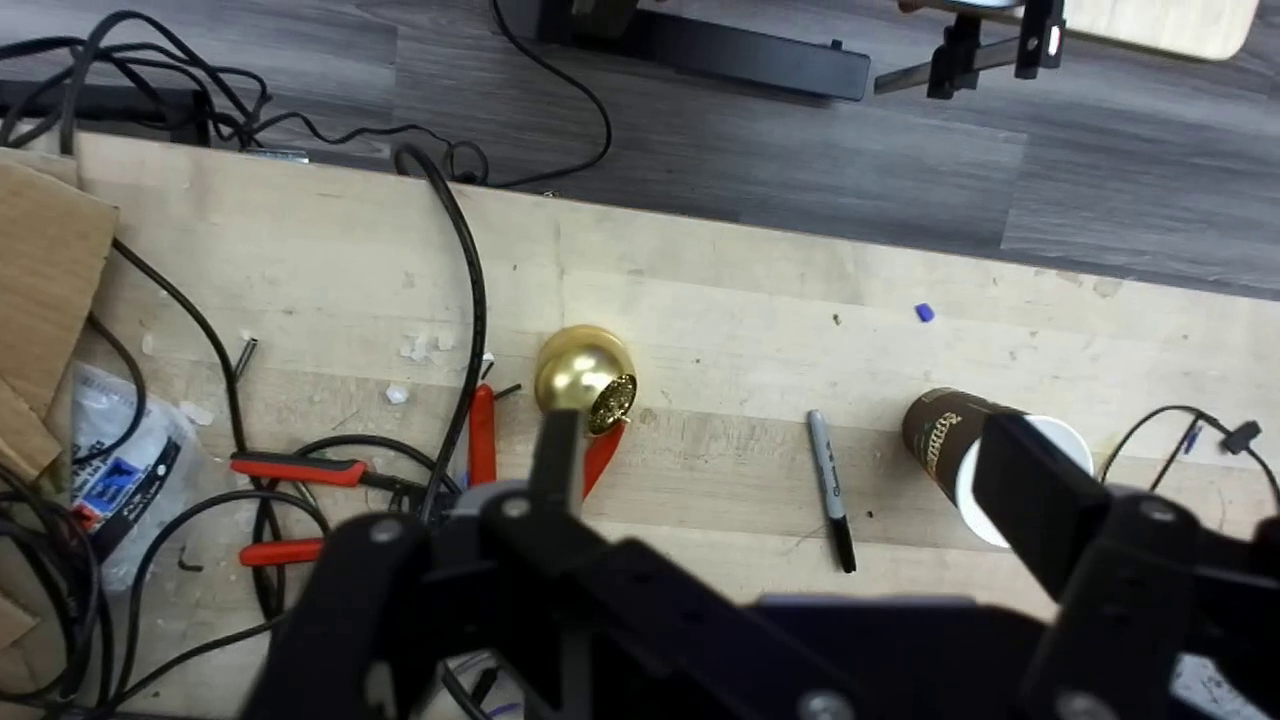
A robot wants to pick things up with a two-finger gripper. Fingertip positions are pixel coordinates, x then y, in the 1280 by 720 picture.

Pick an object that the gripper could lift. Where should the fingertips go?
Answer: [[277, 524], [284, 578]]

